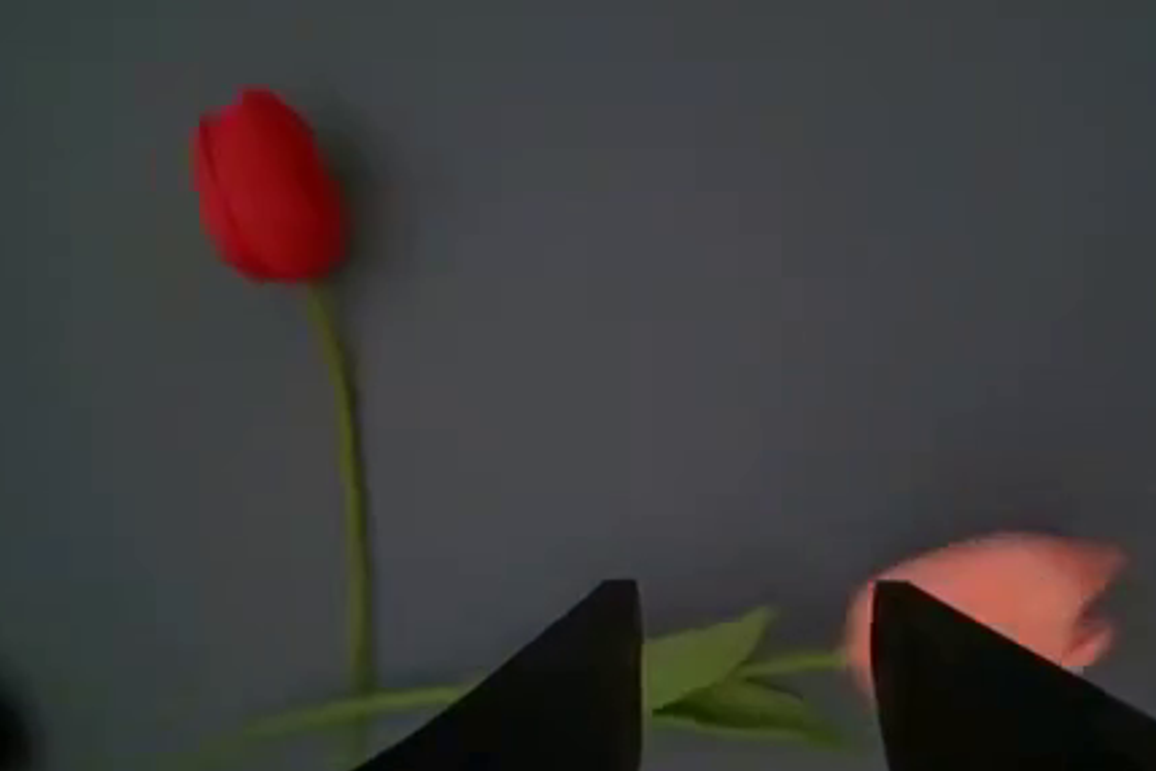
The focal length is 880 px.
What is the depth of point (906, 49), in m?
0.179
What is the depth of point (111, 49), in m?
0.276
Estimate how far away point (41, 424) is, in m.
0.317
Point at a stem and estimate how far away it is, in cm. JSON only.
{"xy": [359, 618], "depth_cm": 26.3}
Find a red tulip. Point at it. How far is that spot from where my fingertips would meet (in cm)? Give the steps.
Where the fingertips would meet: pixel (765, 614), depth ≈ 10.9 cm
Red tulip: pixel (262, 181), depth ≈ 21.3 cm
Forward = object depth − fingertip depth = 21.3 − 10.9 = 10.4 cm
Right of the fingertips ≈ -11.3 cm
Down from the fingertips ≈ -8.8 cm
Distance = √(forward² + right² + down²) = √(10.4² + (-11.3)² + (-8.8)²) = 17.7 cm
